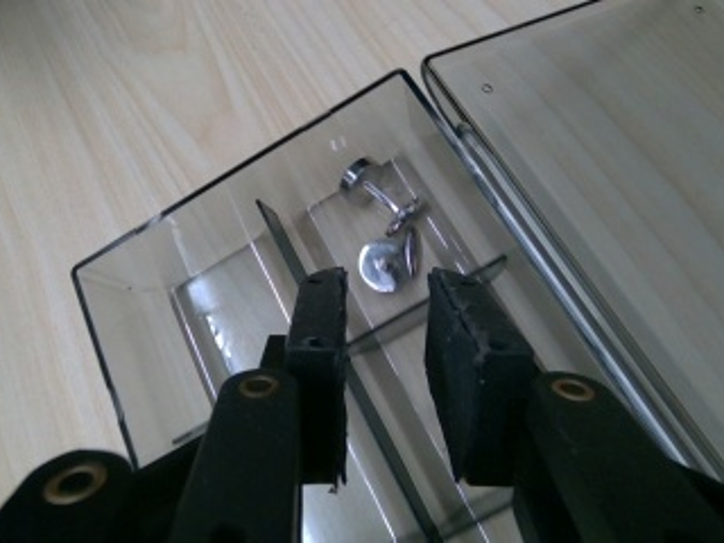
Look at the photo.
Say which is nearer to the lens: pixel <150, 105> or the compartment box at <202, 306>. Use a full sentence.
Answer: Comparing pixel <150, 105> with the compartment box at <202, 306>, the nearer to the camera is the compartment box at <202, 306>.
Are the camera and pixel <419, 460> separated by more than 86 mm?
Answer: yes
I need the actual distance from pixel <342, 105> to the compartment box at <202, 306>, not the on-screen one. Use a full sentence.
Answer: From pixel <342, 105> to the compartment box at <202, 306> it is 95 mm.
What's the as-the-crow-flies distance from pixel <254, 87> to pixel <467, 236>? Tell me briefly.
Answer: Straight-line distance, pixel <254, 87> to pixel <467, 236>: 114 mm.
From the camera, how far is pixel <254, 87>? Use a full sentence.
Answer: Pixel <254, 87> lies at roughly 212 mm from the camera.
Which of pixel <471, 41> and pixel <523, 329> is the camera farther from? Use a full sentence.
Answer: Looking at pixel <471, 41> and pixel <523, 329>, the one further back is pixel <471, 41>.
How far away does pixel <342, 105> sit from the point where this was shot? Use a full sentence.
Answer: The camera is separated from pixel <342, 105> by 149 mm.
